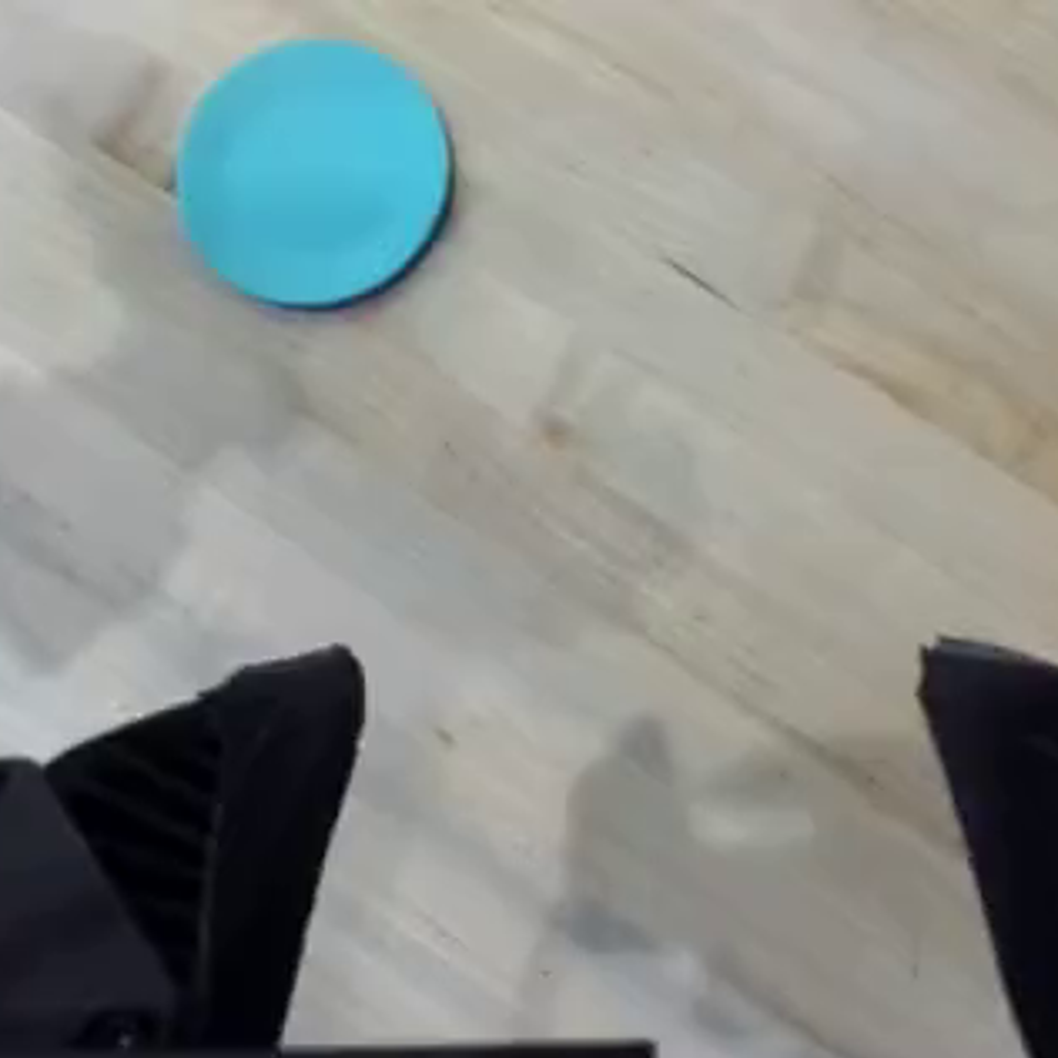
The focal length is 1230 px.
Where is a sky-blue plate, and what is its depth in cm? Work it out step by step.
Position in the image: (309, 172)
Opposite edges: (179, 174), (450, 174)
Size in the image = 450 - 179 = 271 px
Physical size ≈ 11.5 cm
Depth = focal length * physical size / size in the image = 1230 * 11.5 / 271 = 52.2 cm
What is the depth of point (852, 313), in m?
0.495
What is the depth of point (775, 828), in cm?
47.6
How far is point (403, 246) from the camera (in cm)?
50.2
